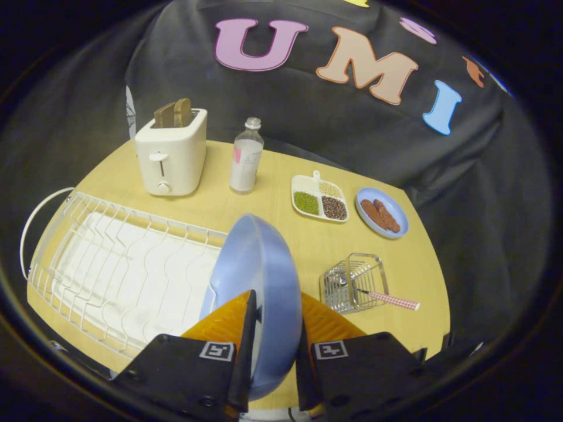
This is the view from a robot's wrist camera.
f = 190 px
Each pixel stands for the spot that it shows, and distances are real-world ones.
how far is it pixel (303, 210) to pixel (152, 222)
32.9 cm

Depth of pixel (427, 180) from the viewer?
72.5 cm

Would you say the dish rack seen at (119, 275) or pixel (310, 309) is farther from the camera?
the dish rack seen at (119, 275)

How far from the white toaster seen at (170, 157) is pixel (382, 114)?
73.6 cm

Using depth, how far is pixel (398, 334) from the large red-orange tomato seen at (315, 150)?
can't see any large red-orange tomato

